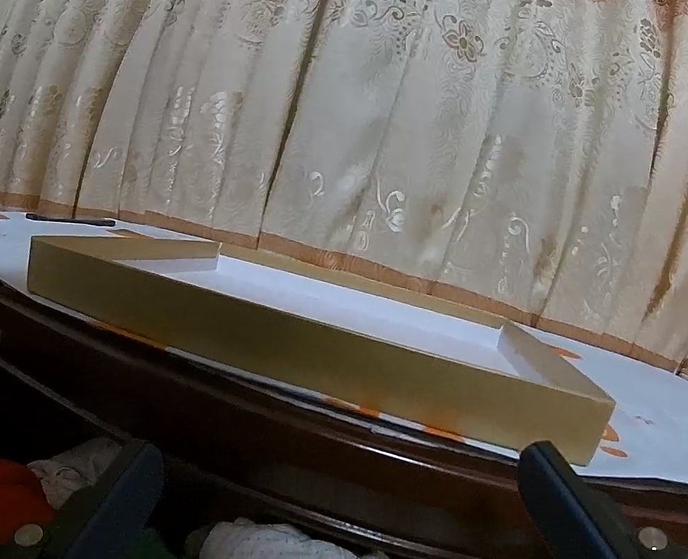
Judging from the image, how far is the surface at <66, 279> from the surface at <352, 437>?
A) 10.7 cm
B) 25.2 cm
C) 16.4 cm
C)
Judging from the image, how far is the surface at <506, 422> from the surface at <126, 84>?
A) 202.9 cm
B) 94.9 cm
B)
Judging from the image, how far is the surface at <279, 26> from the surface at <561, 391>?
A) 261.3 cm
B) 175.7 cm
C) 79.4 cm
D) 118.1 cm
C)
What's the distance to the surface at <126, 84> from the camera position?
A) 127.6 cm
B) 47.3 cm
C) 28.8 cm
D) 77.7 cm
D)
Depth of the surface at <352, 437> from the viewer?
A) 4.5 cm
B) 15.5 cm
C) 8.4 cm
B)
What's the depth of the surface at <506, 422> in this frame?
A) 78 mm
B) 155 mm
B)
